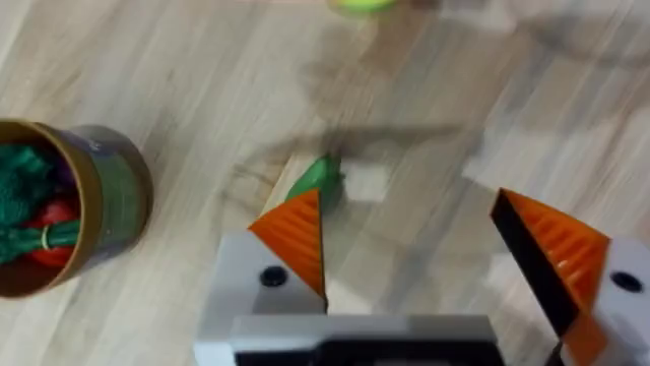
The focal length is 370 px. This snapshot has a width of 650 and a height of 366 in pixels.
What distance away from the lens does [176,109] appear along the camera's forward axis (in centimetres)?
36.6

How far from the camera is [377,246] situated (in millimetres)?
341

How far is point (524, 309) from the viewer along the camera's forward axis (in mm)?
326

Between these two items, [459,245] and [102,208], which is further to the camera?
[459,245]

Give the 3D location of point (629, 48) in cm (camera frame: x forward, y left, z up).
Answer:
(31.1, -25.8, 11.6)

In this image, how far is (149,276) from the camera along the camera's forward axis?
37.5 centimetres

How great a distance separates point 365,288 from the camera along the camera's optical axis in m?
0.344

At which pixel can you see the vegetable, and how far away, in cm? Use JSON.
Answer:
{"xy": [316, 178], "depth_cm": 31.3}

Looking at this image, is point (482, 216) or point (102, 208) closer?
point (102, 208)

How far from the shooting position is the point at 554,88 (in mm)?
318

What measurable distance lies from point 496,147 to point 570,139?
0.061 m

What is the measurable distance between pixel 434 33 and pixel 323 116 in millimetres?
123

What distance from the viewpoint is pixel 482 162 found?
1.072ft

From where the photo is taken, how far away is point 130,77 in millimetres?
372

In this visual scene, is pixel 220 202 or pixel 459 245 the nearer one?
pixel 459 245

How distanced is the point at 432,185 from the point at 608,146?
149 millimetres

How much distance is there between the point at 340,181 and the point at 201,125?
14.7 cm

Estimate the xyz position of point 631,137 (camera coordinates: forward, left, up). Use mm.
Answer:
(311, -260, 41)
